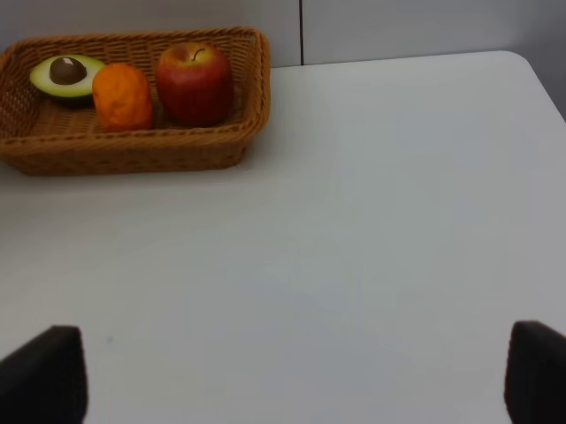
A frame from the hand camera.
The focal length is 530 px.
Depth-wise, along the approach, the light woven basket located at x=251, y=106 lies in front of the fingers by 44.3cm.
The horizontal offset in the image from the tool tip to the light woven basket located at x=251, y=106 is 3.3cm to the left.
